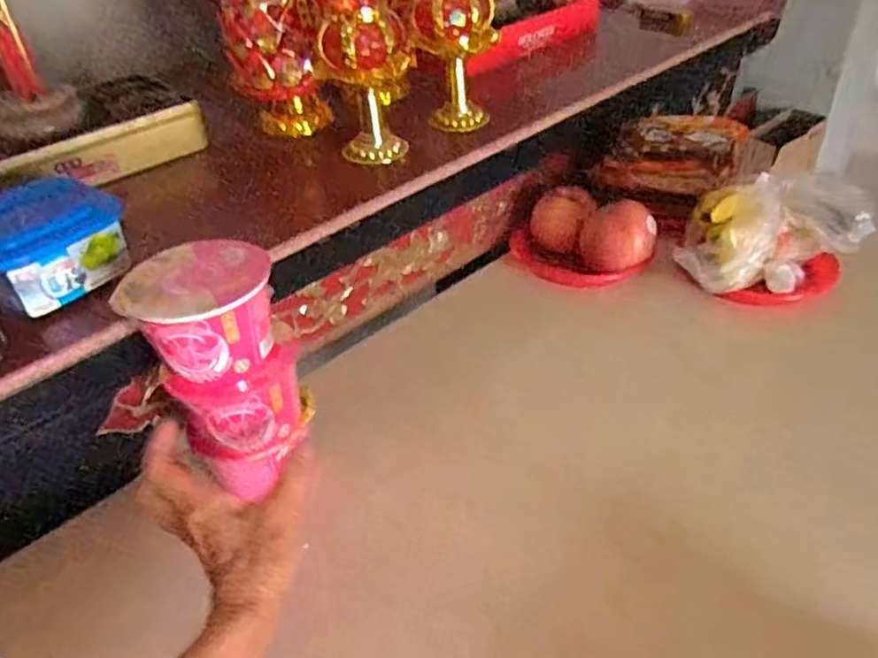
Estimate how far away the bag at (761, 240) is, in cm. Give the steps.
Endpoints: (685, 234), (875, 230)
Real size ≈ 19.9 cm
Size in pixels = √((875 - 685)² + (234 - 230)²) = 190 px
Focal length ≈ 670 px
Distance = focal length · real size / size in pixels = 670 · 19.9 / 190 = 70.2 cm
